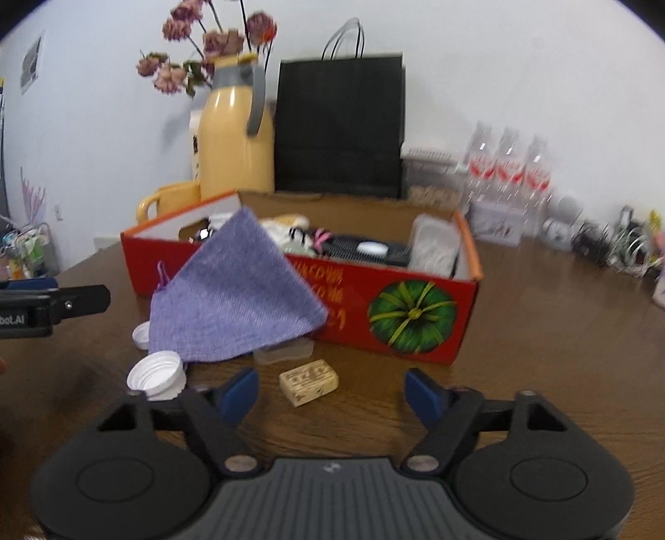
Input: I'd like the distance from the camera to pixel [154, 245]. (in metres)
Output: 0.241 meters.
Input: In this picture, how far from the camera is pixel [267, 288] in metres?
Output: The depth is 0.217 meters.
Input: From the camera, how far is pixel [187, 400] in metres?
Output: That's 0.082 meters.
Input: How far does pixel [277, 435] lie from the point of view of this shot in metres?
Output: It's about 0.161 meters away.
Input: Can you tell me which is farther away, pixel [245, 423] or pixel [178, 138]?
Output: Pixel [178, 138] is the farther one.
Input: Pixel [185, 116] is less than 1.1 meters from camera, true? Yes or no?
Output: yes
